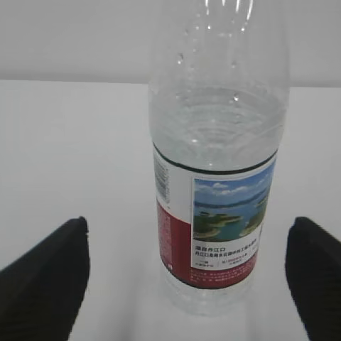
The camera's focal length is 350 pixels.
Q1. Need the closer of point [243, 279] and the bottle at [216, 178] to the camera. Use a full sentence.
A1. Comparing how far point [243, 279] and the bottle at [216, 178] are from the camera, the nearer is the bottle at [216, 178].

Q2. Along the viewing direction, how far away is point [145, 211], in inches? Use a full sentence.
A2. Looking through the camera, point [145, 211] is about 11.8 in away.

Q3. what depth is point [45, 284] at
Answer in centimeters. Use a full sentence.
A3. Point [45, 284] sits 8.5 cm from the camera.

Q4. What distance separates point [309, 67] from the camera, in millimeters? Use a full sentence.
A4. In camera coordinates, point [309, 67] has a depth of 462 mm.

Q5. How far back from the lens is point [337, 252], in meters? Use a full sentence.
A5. Point [337, 252] has a depth from the camera of 0.088 m.

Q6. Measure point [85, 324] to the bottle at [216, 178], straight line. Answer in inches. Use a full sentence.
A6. Between point [85, 324] and the bottle at [216, 178], the distance is 5.5 in.

